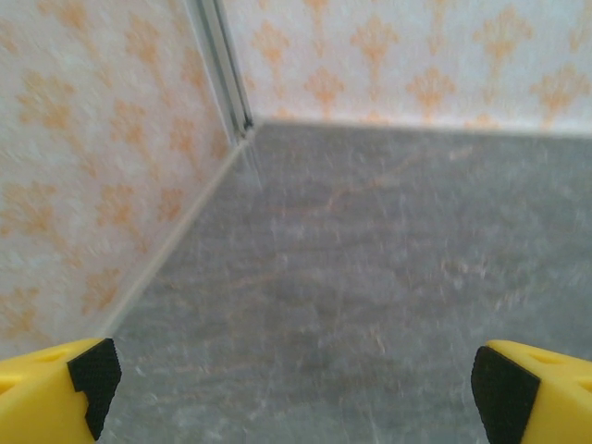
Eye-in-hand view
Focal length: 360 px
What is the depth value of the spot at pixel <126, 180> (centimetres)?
41.4cm.

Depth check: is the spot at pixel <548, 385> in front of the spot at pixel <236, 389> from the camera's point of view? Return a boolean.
True

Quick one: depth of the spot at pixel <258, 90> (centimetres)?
56.0cm.

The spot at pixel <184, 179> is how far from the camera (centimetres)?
51.1cm.

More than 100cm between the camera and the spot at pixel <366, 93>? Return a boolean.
False

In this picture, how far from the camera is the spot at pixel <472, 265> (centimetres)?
31.3cm.

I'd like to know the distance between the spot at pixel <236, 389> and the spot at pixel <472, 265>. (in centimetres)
22.0cm.

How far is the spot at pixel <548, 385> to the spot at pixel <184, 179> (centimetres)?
49.5cm.

